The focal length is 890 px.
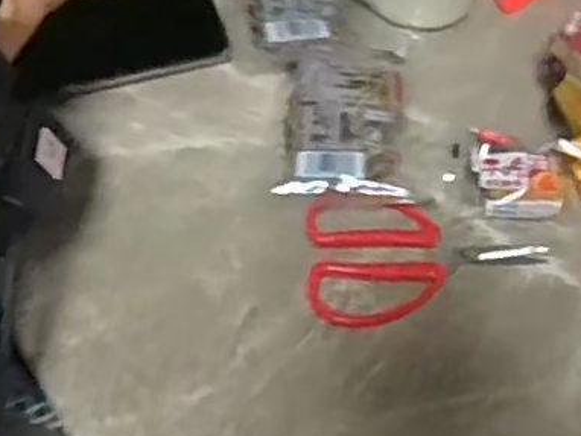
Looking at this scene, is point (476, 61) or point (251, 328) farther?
point (476, 61)

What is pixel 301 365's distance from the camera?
16.72 inches

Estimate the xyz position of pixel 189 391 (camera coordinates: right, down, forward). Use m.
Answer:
(-0.046, 0.080, 0.415)

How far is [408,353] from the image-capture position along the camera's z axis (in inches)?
16.83

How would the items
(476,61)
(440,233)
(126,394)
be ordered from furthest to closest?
(476,61), (440,233), (126,394)

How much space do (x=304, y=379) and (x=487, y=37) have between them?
0.257 metres

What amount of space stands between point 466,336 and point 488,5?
237 mm

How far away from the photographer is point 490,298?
443 millimetres

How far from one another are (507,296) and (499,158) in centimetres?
7.5

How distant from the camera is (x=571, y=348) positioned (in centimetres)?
42.6

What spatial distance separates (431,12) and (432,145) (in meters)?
0.095

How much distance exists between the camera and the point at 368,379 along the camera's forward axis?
1.381ft

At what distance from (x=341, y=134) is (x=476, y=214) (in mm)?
85

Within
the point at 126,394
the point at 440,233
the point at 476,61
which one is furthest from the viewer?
the point at 476,61

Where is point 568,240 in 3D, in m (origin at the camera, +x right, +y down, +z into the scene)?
(0.147, 0.012, 0.462)

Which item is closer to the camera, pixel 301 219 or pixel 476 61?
pixel 301 219

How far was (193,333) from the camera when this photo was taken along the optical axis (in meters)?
0.432

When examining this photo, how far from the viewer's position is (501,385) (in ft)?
1.371

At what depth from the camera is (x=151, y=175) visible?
484mm

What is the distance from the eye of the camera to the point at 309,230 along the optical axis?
466 mm

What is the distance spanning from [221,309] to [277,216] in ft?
0.199

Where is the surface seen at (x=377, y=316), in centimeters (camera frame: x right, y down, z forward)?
(4.3, 4.9, 43.9)
